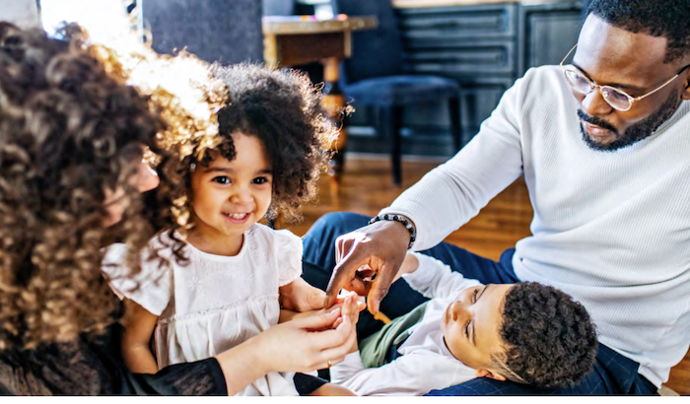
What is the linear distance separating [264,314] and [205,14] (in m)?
1.18

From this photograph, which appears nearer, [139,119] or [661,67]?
[139,119]

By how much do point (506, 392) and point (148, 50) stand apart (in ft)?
2.89

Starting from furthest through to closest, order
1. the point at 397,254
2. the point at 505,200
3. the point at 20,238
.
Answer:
the point at 505,200 > the point at 397,254 > the point at 20,238

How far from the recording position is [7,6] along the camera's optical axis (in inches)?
43.3

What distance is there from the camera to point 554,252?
1.55m

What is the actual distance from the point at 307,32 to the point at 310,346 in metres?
2.11

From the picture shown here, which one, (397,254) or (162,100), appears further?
(397,254)

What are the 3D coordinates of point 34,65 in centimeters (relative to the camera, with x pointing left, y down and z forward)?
(35, -15, 75)

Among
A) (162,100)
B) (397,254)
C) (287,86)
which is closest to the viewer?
(162,100)

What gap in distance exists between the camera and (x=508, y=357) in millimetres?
1332

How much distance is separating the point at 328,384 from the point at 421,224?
44 cm

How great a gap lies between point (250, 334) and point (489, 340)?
511mm

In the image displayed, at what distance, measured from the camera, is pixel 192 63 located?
106 centimetres

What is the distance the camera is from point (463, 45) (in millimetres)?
4227

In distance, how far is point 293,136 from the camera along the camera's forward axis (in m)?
1.12

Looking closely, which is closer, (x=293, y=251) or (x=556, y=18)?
(x=293, y=251)

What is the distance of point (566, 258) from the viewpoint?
1525 millimetres

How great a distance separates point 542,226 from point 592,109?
0.34 m

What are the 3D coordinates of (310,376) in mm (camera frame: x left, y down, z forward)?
(61, 312, 1193)

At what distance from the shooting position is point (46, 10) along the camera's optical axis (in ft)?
4.75

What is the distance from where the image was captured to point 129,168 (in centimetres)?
78

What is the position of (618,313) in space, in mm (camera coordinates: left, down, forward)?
(-589, 241, 1441)
